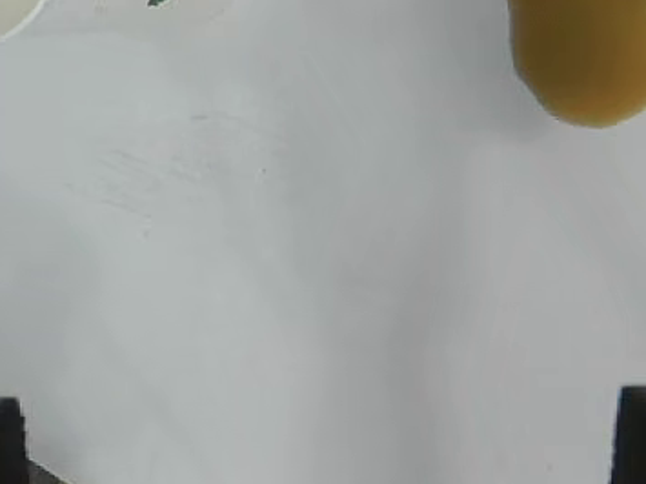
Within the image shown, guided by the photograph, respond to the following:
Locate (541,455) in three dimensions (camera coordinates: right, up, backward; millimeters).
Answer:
(81, -79, -352)

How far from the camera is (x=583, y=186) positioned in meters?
0.34

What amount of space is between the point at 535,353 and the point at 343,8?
0.508 feet

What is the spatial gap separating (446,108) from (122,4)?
12.6cm

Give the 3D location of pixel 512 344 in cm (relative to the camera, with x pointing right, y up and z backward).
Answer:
(7.1, -3.9, -35.3)

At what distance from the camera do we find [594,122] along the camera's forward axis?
328 millimetres

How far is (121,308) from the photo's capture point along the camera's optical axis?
441mm

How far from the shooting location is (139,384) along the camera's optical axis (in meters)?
0.44

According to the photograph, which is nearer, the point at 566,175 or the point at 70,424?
the point at 566,175

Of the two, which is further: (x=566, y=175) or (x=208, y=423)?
(x=208, y=423)

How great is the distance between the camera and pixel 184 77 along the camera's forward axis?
41.3 centimetres

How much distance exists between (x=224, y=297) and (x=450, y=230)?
0.11 metres

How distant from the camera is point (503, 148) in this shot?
348 millimetres

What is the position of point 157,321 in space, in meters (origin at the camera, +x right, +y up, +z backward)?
(-0.077, -0.037, -0.432)

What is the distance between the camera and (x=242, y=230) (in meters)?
0.41

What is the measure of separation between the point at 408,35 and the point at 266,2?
67mm

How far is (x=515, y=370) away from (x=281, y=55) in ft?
0.52

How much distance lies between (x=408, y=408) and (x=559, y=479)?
63 mm

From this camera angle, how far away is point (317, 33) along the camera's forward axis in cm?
37.9

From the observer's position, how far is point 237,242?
407 mm

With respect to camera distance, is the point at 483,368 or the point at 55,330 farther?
the point at 55,330
